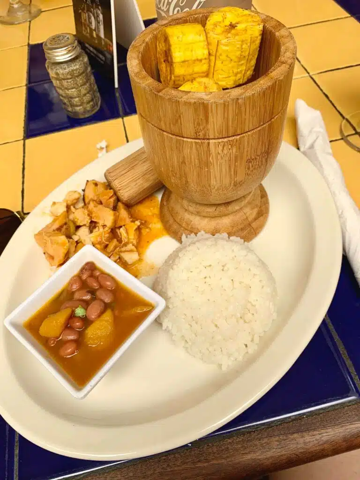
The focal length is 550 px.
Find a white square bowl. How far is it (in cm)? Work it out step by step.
Position in the image: (58, 285)
Edge pixels: (30, 350), (132, 275)
Span in the image = √((132 − 30)² + (350 − 275)²) = 127 px
Real span ≈ 9.4 cm
Depth = focal length × real span / span in the image = 550 × 9.4 / 127 = 40.7 cm
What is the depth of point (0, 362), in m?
0.404
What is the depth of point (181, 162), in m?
0.393
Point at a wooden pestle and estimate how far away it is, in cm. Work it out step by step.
Position in the image: (133, 178)
Edge pixels: (116, 196), (148, 161)
Span in the image = √((148 − 116)² + (196 − 161)²) = 47 px
Real span ≈ 4.2 cm
Depth = focal length × real span / span in the image = 550 × 4.2 / 47 = 49.1 cm
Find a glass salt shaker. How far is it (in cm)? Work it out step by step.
Position in the image: (71, 75)
Edge pixels: (55, 35), (87, 116)
Span in the image = √((87 − 55)² + (116 − 35)²) = 87 px
Real span ≈ 9.3 cm
Depth = focal length × real span / span in the image = 550 × 9.3 / 87 = 58.8 cm
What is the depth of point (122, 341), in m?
0.397
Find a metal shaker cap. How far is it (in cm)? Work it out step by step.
Position in the image: (61, 47)
Edge pixels: (43, 50), (79, 45)
Span in the image = √((79 − 43)² + (50 − 45)²) = 36 px
Real span ≈ 3.7 cm
Depth = focal length × real span / span in the image = 550 × 3.7 / 36 = 56.5 cm
